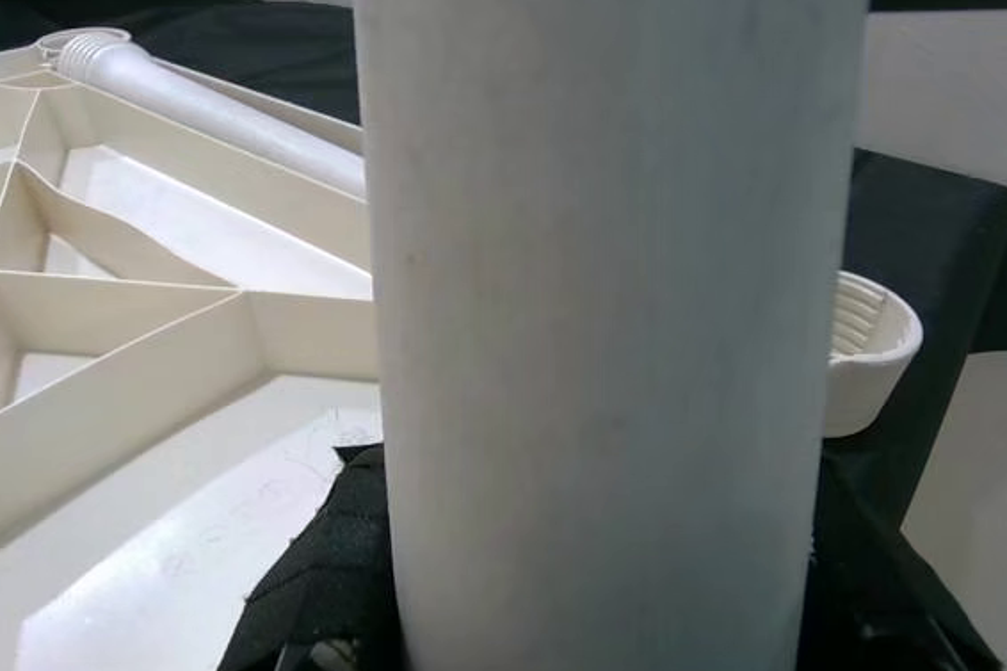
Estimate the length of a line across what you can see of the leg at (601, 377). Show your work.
Actual size ≈ 3.5 cm
Edge pixels: (381, 377), (822, 377)
Size in pixels = 822 - 381 = 441 px
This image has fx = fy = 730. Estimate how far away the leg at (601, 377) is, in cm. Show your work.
Depth = focal length × actual size / size in pixels = 730 × 3.5 / 441 = 5.8 cm
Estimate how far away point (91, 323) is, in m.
0.250
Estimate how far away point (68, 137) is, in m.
0.386
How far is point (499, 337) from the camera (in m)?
0.054
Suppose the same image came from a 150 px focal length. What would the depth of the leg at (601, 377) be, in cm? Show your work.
Depth = focal length × actual size / size in pixels = 150 × 3.5 / 441 = 1.2 cm
